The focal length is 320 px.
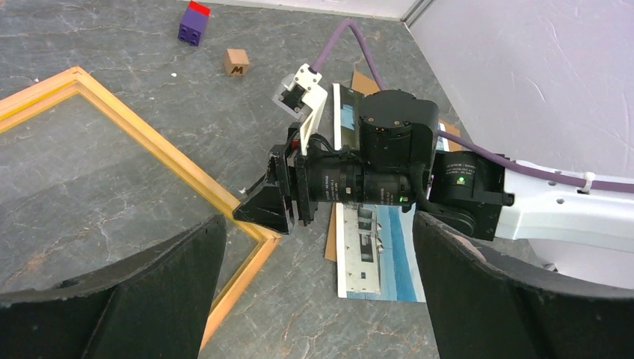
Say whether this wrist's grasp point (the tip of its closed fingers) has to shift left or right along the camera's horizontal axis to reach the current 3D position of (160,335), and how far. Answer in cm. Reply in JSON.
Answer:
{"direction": "left", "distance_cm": 4.3}

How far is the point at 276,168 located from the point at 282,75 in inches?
12.21

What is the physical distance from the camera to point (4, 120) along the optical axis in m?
0.352

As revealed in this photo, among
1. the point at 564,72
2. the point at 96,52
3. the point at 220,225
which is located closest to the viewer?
the point at 220,225

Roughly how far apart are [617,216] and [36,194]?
545 mm

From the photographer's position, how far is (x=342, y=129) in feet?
1.933

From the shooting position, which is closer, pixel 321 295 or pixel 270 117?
pixel 321 295

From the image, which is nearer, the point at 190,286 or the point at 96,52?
the point at 190,286

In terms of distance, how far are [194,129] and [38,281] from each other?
24.3 centimetres

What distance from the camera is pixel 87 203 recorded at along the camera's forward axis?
35.9 centimetres

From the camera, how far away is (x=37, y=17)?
0.413 metres

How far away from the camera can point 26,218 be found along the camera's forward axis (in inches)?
12.95

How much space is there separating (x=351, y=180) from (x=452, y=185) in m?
0.097

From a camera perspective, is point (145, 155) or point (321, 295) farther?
point (321, 295)

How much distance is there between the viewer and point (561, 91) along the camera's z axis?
2.162ft

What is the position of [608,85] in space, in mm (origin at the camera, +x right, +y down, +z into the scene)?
(537, -178, 600)

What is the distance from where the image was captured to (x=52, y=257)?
32.6cm

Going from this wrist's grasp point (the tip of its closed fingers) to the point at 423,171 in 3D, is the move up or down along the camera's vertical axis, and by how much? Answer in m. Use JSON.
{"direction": "up", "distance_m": 0.027}

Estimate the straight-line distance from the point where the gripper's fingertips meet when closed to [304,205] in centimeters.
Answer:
19.4

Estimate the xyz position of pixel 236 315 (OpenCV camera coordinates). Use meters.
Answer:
(-0.103, 0.163, 0.387)

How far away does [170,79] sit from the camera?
0.467m

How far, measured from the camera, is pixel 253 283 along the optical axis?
412 millimetres

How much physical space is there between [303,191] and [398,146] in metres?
0.109

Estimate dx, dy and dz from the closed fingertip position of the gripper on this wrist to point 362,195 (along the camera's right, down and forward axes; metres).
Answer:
(0.043, -0.003, 0.185)

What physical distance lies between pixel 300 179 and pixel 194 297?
220mm

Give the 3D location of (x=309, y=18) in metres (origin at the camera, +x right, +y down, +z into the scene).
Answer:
(-0.026, -0.342, 0.678)

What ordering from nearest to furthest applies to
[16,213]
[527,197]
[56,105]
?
[527,197]
[16,213]
[56,105]
